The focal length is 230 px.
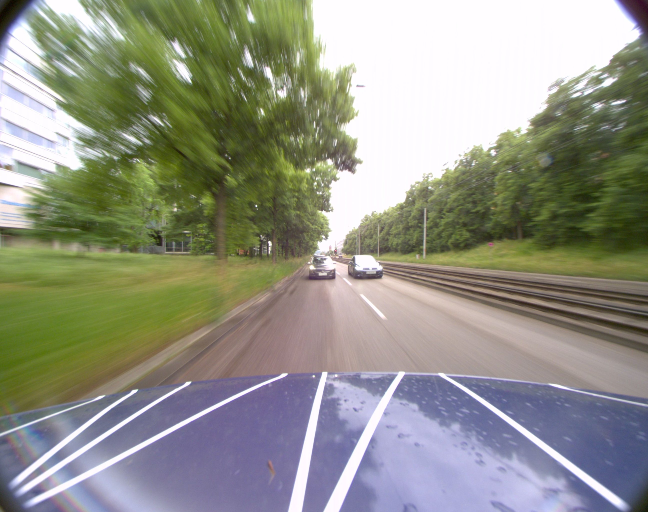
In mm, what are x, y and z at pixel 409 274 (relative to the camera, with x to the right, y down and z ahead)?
(6701, 1234, 18006)

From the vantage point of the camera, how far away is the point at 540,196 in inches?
909

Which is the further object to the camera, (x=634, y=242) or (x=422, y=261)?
(x=422, y=261)

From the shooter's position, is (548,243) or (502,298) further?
(548,243)

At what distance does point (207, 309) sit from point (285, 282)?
27.3ft

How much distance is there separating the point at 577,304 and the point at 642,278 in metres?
12.6

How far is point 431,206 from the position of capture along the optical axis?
48454 millimetres

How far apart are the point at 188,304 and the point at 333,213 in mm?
14811

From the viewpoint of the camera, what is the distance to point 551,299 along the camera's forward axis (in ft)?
26.6

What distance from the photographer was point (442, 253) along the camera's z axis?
1542 inches

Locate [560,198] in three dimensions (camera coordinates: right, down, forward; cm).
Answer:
(2142, -545, 2069)

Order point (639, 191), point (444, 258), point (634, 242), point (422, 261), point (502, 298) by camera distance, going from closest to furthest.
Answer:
point (502, 298) → point (639, 191) → point (634, 242) → point (444, 258) → point (422, 261)

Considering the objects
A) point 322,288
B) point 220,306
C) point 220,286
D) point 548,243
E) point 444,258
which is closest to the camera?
point 220,306

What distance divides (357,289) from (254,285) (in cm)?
484

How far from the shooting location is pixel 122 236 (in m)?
13.9

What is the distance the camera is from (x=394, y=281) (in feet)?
43.0

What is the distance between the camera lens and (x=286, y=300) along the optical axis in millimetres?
8497

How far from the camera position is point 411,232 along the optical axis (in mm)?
51475

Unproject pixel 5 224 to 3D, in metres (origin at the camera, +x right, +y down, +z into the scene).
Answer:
(-30.67, -3.30, 21.84)

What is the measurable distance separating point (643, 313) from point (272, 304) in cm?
1086

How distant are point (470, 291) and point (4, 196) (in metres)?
39.7

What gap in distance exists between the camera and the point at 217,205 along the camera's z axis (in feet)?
25.5

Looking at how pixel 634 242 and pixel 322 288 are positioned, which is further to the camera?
pixel 634 242
